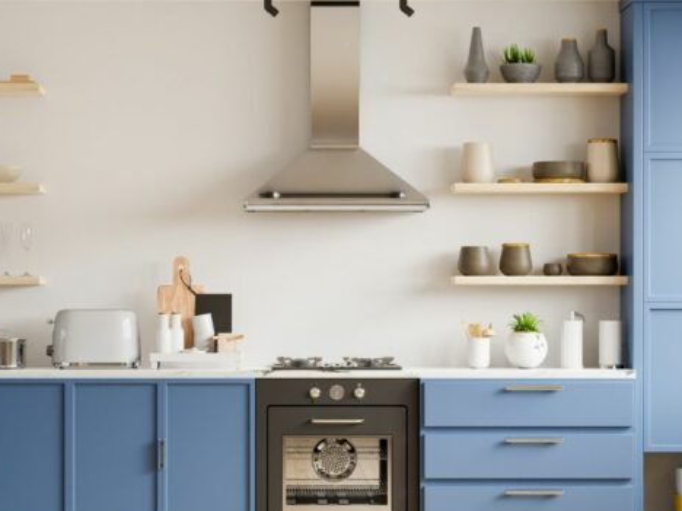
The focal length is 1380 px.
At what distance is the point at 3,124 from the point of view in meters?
6.87

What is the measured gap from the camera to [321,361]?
672cm

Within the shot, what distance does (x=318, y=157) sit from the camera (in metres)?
6.74

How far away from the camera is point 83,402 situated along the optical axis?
6.33 metres

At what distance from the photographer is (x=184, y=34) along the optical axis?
6901 millimetres

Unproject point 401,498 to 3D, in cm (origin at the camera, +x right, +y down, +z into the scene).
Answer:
(28, 113, 640)

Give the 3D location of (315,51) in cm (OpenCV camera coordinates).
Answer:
(-13, -100, 679)

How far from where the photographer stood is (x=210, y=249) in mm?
6896

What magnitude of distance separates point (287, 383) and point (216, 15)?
191 cm

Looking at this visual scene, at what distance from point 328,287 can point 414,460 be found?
1.03m

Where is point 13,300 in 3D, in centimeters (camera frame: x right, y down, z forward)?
(-164, 23, 685)

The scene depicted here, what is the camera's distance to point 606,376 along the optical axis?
21.2 feet

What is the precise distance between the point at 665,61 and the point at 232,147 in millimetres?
2142

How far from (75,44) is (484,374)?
2607mm

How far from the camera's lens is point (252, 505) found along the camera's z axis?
6.37 metres

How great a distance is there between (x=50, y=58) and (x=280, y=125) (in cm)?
120

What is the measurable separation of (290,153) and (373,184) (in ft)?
1.69

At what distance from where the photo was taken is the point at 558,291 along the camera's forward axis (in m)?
6.96
